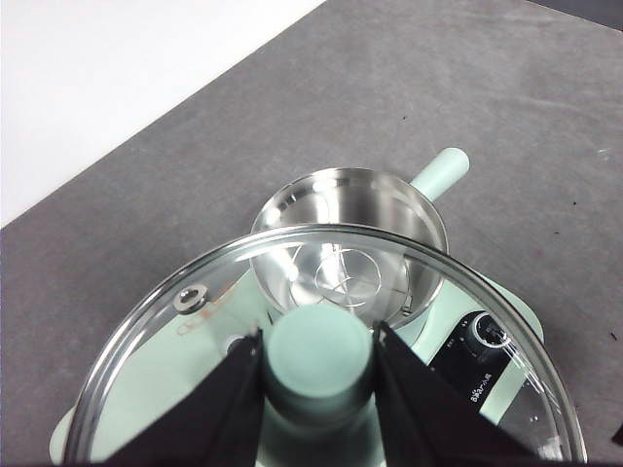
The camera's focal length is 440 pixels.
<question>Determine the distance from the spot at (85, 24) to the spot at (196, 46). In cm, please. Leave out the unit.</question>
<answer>16.4</answer>
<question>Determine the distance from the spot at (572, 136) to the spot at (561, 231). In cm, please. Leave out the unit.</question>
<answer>15.9</answer>
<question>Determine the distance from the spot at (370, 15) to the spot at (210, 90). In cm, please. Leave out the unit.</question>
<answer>31.4</answer>
